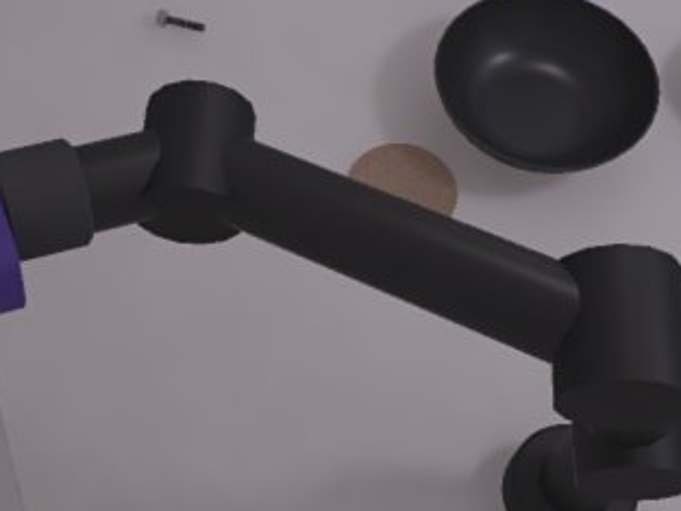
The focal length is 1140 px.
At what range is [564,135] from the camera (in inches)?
38.54

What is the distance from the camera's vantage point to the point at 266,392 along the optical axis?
851 millimetres

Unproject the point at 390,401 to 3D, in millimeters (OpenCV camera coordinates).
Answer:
(36, 109, 858)

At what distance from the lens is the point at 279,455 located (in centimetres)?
82.9

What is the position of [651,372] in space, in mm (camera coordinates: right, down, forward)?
(144, 55, 550)

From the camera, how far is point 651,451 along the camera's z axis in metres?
0.661

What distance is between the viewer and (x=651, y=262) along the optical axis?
1.897 ft

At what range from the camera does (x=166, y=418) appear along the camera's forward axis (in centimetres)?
83.4

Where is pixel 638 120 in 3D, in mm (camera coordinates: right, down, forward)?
(238, -109, 952)

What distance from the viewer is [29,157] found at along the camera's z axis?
608 millimetres

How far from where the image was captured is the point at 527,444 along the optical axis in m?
0.815

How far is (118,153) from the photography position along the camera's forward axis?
626mm
